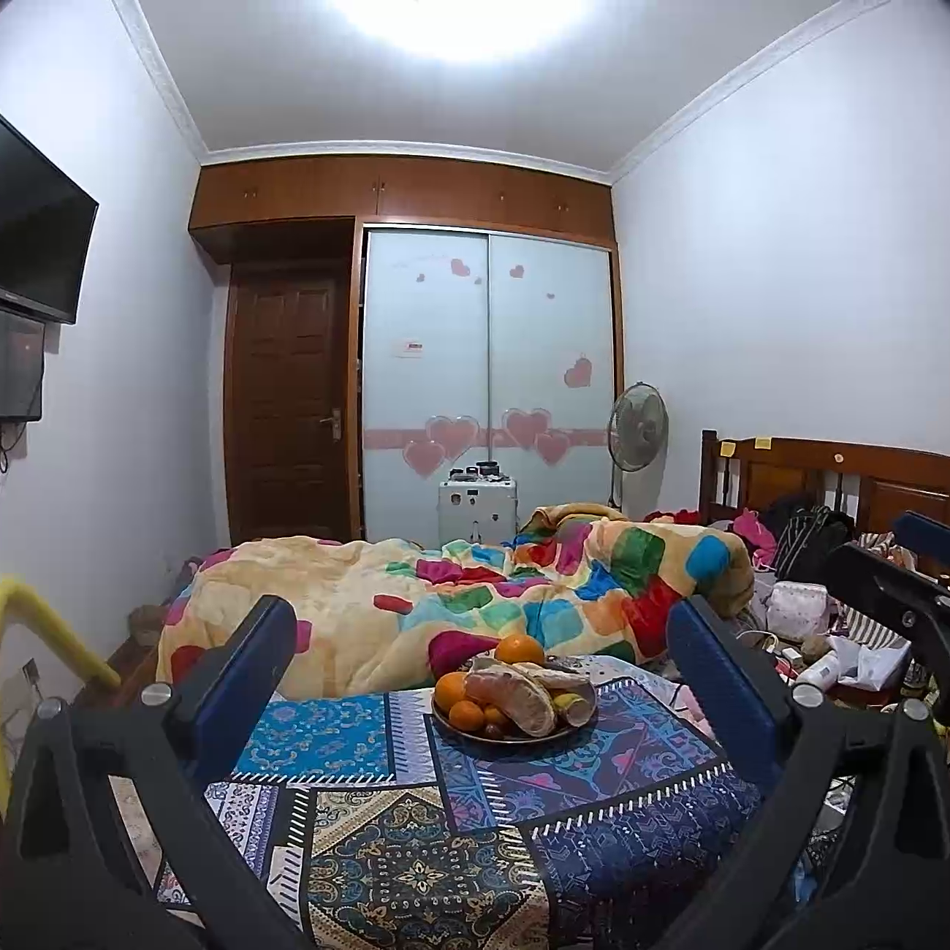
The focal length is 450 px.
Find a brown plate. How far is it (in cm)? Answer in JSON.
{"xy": [438, 717], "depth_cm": 44.7}
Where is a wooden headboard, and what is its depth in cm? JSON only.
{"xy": [743, 473], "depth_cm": 161.5}
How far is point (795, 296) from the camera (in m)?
1.271
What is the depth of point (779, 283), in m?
1.339
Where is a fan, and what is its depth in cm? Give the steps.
Position in the image: (637, 427)
Opposite edges: (637, 382), (637, 470)
Apparent span = 470 - 382 = 88 px
Actual span: about 42.9 cm
Depth = focal length * actual span / apparent span = 450 * 42.9 / 88 = 219.4 cm
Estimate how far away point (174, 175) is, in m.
1.530
